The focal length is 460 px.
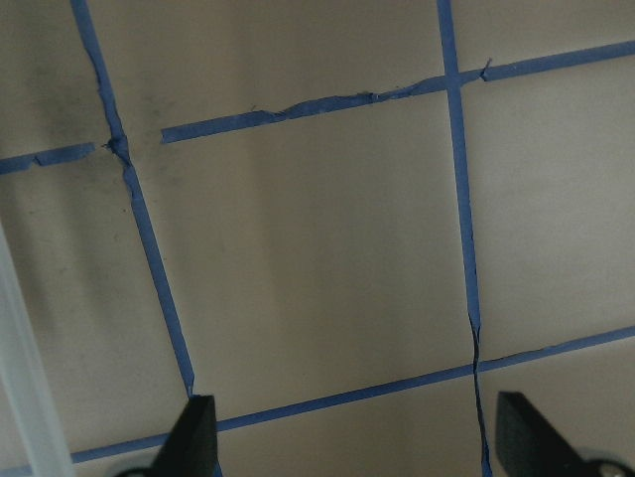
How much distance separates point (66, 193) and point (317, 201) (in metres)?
0.178

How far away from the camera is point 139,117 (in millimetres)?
317

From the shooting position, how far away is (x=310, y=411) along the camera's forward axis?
392 mm

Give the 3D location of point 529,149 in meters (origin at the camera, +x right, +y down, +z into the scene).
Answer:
(0.159, -0.066, 0.354)

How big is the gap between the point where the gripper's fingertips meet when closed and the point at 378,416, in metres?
0.264

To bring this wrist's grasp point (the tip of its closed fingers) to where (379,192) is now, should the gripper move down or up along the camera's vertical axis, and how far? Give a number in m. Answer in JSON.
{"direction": "up", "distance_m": 0.093}

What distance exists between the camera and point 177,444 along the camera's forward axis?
11.5cm

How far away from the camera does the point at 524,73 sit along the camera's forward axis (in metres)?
0.338

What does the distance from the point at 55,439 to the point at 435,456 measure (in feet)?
1.073

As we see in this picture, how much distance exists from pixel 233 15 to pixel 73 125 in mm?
132

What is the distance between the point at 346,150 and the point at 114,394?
0.267 m

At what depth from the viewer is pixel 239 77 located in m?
0.317

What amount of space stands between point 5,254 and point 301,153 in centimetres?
22.6

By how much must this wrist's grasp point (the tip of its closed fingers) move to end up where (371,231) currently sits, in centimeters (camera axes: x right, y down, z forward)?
(2.7, -6.3, 19.7)

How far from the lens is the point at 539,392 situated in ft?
1.357

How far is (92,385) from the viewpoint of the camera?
1.195ft

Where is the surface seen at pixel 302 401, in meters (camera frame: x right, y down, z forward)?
(-0.018, 0.141, 0.389)

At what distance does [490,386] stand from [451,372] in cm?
4.0

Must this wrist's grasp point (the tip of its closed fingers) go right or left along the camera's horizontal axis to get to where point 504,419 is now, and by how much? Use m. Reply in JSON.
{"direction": "right", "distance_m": 0.044}

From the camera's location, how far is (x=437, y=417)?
1.340 feet

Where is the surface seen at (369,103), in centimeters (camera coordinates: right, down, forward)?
(3.3, -9.5, 33.1)

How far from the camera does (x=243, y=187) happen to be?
0.337 metres
